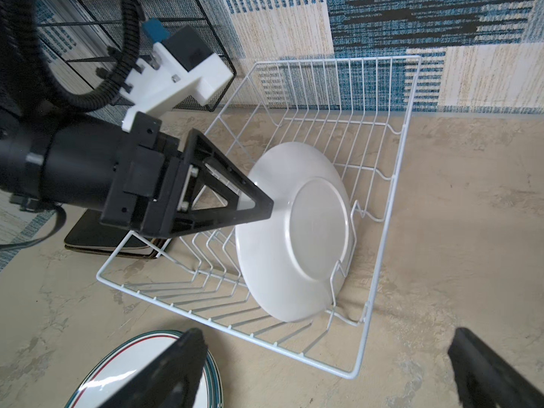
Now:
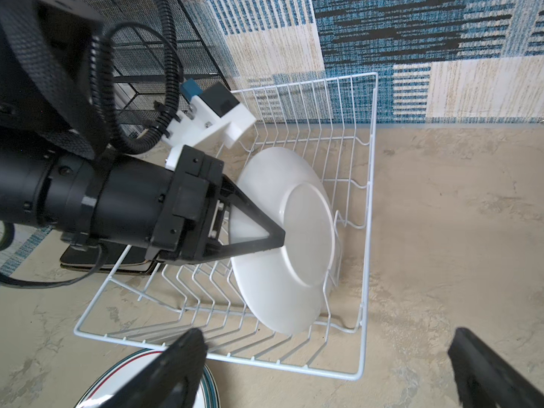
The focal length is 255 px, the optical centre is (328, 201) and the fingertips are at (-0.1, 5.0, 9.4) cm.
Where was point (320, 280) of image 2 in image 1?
[328, 275]
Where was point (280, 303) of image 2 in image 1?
[283, 292]
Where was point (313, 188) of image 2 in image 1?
[328, 184]
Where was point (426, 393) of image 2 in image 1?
[430, 387]
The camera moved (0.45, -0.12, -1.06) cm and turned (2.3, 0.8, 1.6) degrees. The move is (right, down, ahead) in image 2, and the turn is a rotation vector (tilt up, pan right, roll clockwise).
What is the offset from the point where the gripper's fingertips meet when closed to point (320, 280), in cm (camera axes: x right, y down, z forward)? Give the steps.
In image 1: (328, 275)
Lens distortion: small
Without the rotation = (328, 275) rotated by (-2.3, -0.8, -1.6) degrees = (327, 286)
Disparity in x = 327 - 320 = 7 px, too small to triangulate
Depth ≈ 30.2 cm
Right of the camera ≈ -1.0 cm
Down from the camera ≈ 8.9 cm
Offset = (right, down, depth) - fingertips = (-1.0, 8.9, 30.2) - (-0.1, 5.0, 9.4) = (-0.9, 3.9, 20.8) cm
Would the fingertips close on that exact spot? no
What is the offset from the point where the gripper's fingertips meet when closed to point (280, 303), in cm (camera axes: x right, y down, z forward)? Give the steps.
In image 1: (283, 292)
Lens distortion: small
Without the rotation = (283, 292) rotated by (-2.3, -0.8, -1.6) degrees = (281, 305)
Disparity in y = 305 - 303 = 2 px, too small to triangulate
Depth ≈ 24.9 cm
Right of the camera ≈ -4.7 cm
Down from the camera ≈ 9.4 cm
Offset = (right, down, depth) - fingertips = (-4.7, 9.4, 24.9) - (-0.1, 5.0, 9.4) = (-4.6, 4.4, 15.5) cm
Would the fingertips close on that exact spot? no
